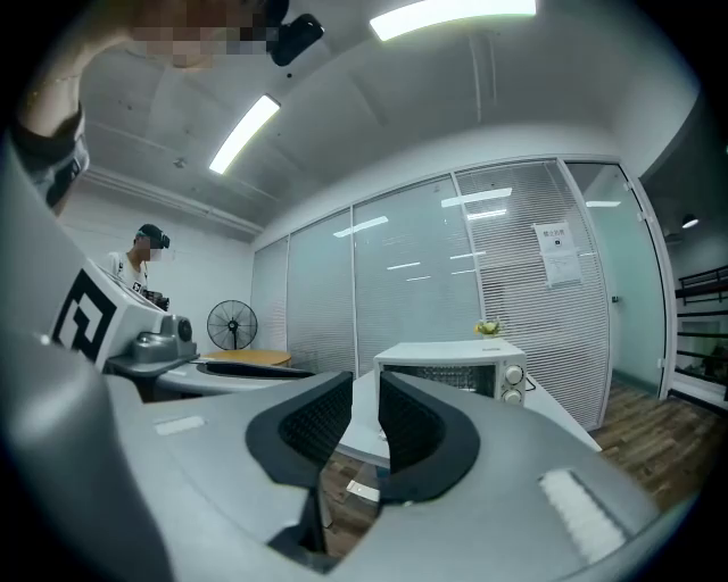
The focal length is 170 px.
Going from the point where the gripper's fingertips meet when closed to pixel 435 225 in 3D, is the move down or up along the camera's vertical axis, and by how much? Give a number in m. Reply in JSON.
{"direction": "up", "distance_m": 0.597}

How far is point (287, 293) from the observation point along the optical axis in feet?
7.309

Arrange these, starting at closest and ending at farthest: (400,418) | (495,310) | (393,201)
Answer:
(400,418), (495,310), (393,201)

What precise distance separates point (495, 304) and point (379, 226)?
1.226 m

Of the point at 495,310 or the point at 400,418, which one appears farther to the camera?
the point at 495,310

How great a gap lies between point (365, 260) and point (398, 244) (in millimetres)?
357

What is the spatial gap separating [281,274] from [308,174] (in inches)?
66.10

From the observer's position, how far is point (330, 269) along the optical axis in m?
1.883

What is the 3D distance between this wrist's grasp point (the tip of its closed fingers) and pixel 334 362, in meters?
1.771

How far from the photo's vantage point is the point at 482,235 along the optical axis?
1161 millimetres

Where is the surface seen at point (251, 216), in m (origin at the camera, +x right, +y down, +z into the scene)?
(-2.195, -1.397, 2.813)

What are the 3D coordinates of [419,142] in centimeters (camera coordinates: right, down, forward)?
(59.5, -164.3, 153.8)

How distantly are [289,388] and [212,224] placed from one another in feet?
12.565

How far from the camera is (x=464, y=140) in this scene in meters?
1.279

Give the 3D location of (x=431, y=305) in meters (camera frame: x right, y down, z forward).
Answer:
(0.518, 0.128, 1.306)

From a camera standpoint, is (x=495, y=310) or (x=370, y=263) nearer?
(x=495, y=310)

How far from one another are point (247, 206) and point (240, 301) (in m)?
1.816

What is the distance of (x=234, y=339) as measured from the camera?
2337 mm

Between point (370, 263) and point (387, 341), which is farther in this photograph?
point (370, 263)

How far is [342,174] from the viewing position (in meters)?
2.024

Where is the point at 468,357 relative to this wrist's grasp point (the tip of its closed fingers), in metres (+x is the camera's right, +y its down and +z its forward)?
(0.269, 0.124, 0.282)

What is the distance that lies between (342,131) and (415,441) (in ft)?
9.174

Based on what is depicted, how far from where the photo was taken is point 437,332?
1257 millimetres

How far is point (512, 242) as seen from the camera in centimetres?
104.3

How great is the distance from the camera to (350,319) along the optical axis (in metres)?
1.661

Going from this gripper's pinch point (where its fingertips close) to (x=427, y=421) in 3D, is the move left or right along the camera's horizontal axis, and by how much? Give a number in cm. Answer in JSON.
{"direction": "right", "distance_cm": 3.4}

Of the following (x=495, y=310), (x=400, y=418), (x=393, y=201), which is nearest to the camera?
(x=400, y=418)
